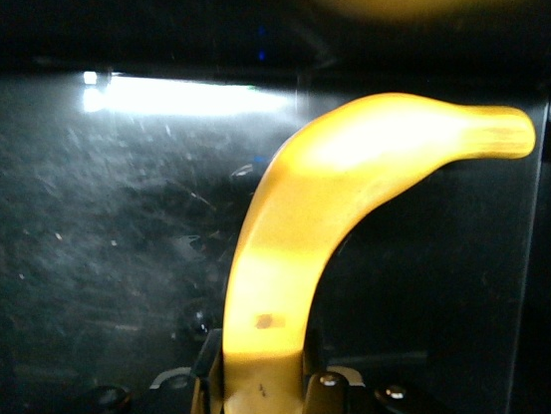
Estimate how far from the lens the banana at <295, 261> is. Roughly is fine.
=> 132mm
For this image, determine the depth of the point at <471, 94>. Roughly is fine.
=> 163mm
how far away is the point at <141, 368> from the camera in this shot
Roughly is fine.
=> 181mm
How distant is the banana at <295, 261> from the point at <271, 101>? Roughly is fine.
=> 70mm
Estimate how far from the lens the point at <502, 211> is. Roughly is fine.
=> 172mm
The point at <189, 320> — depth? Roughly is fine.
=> 177mm
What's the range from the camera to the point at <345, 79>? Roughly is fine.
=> 160mm
